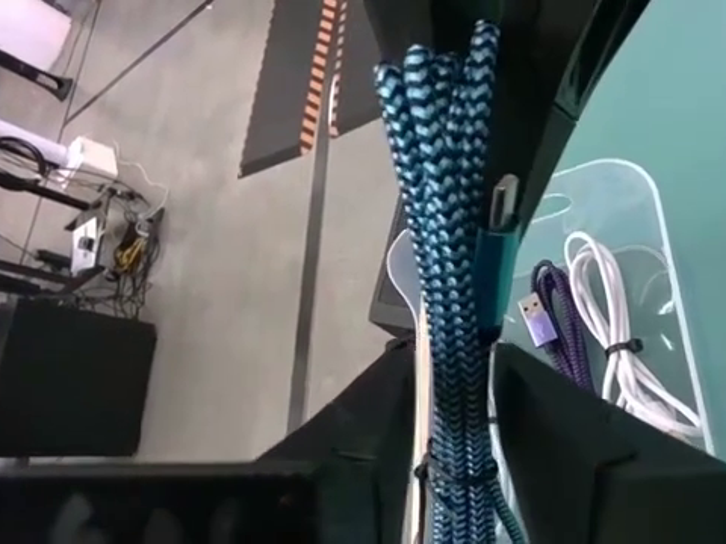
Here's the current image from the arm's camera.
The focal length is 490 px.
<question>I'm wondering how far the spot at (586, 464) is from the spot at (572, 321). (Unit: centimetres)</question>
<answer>21.3</answer>
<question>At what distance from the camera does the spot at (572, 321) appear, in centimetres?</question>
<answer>25.5</answer>
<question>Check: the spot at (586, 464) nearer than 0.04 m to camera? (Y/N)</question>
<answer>N.</answer>
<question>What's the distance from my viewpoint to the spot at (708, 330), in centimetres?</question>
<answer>22.2</answer>
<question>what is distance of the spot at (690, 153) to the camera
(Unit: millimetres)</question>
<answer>249</answer>
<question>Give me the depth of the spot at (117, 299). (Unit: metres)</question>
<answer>2.757</answer>
